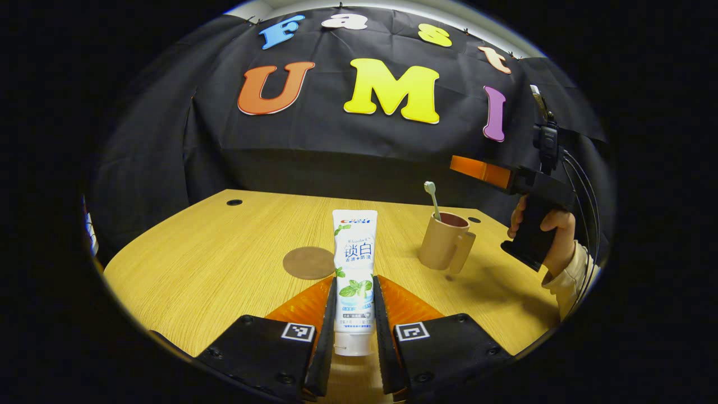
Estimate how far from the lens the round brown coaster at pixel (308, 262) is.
0.270 m
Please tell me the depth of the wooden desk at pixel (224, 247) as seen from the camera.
0.260 m
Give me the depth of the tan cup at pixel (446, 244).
0.257 m
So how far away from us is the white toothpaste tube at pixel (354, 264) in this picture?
0.125 m
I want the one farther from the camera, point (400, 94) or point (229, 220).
Point (400, 94)
